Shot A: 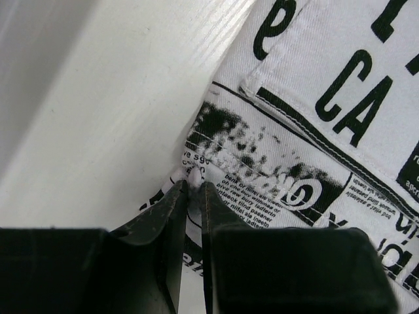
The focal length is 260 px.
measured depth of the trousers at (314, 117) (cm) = 13.2
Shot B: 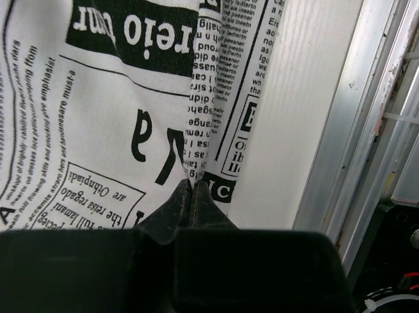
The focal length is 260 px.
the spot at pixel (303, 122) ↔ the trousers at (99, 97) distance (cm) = 14.2
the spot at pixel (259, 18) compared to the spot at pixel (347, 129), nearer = spot at pixel (259, 18)
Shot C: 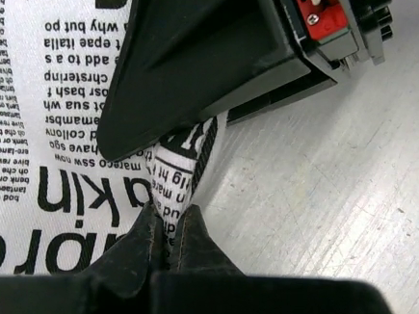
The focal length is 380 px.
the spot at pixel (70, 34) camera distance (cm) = 14.6
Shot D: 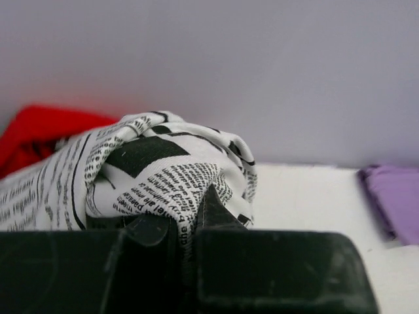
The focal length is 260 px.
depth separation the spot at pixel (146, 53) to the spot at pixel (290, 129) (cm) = 20.9
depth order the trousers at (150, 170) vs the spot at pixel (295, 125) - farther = spot at pixel (295, 125)
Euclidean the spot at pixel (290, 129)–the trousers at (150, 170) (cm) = 44.8
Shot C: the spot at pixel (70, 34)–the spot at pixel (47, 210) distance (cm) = 7.5
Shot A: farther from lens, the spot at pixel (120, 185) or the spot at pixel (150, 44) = spot at pixel (120, 185)
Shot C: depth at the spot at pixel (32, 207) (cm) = 16.2
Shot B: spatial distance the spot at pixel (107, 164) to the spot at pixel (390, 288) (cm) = 24.6
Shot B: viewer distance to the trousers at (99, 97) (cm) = 17.6
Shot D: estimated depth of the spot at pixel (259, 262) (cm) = 3.1
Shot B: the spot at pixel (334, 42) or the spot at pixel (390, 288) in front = spot at pixel (334, 42)
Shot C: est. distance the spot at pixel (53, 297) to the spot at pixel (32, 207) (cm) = 14.6
